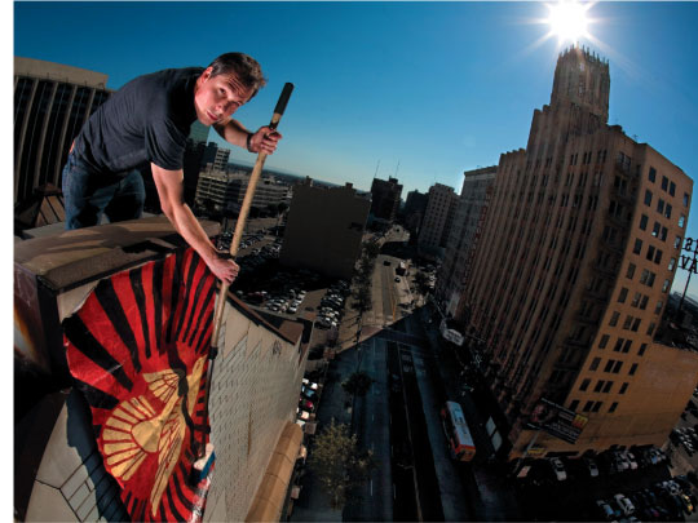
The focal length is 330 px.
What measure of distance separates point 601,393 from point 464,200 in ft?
91.7

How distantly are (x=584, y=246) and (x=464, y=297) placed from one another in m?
13.3

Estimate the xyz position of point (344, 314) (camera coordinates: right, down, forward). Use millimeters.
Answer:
(-325, 5169, 32006)

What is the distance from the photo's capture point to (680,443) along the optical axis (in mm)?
23956

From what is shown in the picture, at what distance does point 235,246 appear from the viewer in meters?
2.40

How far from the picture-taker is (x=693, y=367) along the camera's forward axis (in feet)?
62.4

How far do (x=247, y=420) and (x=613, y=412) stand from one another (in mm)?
21149

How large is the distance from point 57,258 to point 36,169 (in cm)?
623

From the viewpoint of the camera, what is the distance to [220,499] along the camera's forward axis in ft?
18.5

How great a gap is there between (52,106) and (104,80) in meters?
1.14

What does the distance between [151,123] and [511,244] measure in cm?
2473

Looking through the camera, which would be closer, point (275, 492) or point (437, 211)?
point (275, 492)

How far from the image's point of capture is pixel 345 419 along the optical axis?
18.4 metres

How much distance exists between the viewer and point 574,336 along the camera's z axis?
52.3 feet

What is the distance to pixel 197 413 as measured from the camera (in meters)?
3.68

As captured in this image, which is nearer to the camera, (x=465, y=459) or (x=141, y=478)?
(x=141, y=478)

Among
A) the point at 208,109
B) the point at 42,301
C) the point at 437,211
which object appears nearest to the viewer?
the point at 42,301

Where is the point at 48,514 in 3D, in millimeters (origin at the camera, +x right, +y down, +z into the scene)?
(-1774, 1506, 2079)

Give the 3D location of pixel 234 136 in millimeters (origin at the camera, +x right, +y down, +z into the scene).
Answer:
(-894, -991, 2668)

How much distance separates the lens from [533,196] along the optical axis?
2189 cm

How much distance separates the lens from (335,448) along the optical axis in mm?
14107

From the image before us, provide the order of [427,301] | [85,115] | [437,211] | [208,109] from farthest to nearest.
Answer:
[437,211] → [427,301] → [85,115] → [208,109]

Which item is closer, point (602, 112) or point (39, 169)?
point (39, 169)
